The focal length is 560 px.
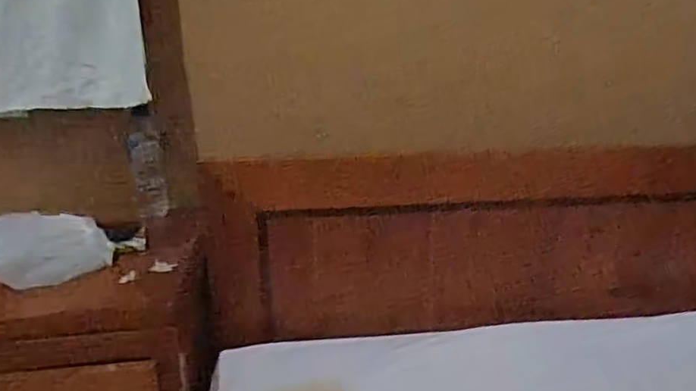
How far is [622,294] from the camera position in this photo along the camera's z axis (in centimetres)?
92.0

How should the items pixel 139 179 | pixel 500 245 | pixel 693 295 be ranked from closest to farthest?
1. pixel 693 295
2. pixel 500 245
3. pixel 139 179

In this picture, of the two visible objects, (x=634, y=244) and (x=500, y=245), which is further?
(x=500, y=245)

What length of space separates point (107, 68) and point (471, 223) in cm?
66.9

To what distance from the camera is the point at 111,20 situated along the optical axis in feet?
2.996

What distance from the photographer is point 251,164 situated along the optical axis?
1047mm

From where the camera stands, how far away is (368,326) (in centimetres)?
105.2

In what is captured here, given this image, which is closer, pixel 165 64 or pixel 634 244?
pixel 634 244

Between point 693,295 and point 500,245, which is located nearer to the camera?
point 693,295

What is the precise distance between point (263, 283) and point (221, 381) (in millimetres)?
192

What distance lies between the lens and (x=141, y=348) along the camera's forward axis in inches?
32.66

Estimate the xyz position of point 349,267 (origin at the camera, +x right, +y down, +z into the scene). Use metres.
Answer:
(0.004, 0.136, 1.055)

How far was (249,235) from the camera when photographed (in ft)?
3.493

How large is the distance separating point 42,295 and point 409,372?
0.555 meters

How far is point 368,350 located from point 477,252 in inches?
10.18

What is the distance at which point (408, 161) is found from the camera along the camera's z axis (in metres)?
0.998

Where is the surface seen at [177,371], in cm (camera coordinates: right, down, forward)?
(-24.8, 25.7, 83.7)

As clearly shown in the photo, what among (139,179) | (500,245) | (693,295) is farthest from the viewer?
(139,179)

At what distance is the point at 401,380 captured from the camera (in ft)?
2.846

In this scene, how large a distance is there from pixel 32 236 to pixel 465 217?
0.703 m

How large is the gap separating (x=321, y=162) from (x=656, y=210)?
564mm

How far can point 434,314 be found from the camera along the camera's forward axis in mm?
1031

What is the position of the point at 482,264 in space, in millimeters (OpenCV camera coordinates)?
(238, 121, 980)
